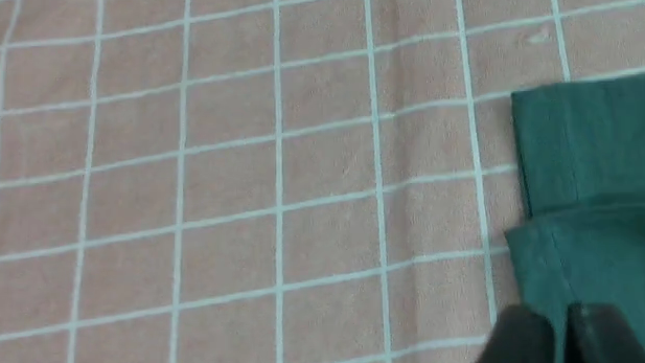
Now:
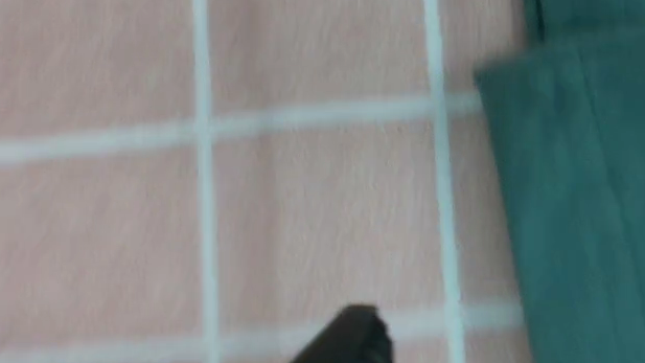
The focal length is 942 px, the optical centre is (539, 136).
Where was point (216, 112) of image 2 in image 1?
[389, 260]
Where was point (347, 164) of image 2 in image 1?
[446, 281]
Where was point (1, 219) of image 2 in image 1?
[291, 317]
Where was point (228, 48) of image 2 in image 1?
[393, 237]
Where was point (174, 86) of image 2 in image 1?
[369, 255]
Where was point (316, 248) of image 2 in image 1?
[433, 317]
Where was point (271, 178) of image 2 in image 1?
[412, 289]
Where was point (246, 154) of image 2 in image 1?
[401, 280]
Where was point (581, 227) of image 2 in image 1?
[551, 299]
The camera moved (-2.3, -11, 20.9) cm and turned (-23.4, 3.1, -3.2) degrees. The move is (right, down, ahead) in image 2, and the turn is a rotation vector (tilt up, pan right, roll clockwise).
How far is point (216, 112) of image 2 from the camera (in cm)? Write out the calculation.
Match in image 1: (389, 260)
Lens distortion: small
Without the rotation = (389, 260) rotated by (23.4, -3.1, 3.2) degrees = (334, -144)
Shift in y = -144 − 112 = -256 px
Pixels from centre = -144 − 136 = -280 px
Depth = (focal length × move down − pixels from centre × move ahead) ÷ shift = (942 × (-11) − (-280) × 20.9) ÷ (-256) = (-10362 − (-5852)) ÷ (-256) = -4510 ÷ (-256) = 17.6 cm
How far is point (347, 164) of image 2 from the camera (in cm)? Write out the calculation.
Match in image 1: (446, 281)
Lens distortion: small
Without the rotation = (446, 281) rotated by (23.4, -3.1, 3.2) degrees = (394, -118)
Shift in y = -118 − 164 = -282 px
Pixels from centre = -118 − 136 = -254 px
Depth = (focal length × move down − pixels from centre × move ahead) ÷ shift = (942 × (-11) − (-254) × 20.9) ÷ (-282) = (-10362 − (-5308.6)) ÷ (-282) = -5053.4 ÷ (-282) = 17.9 cm
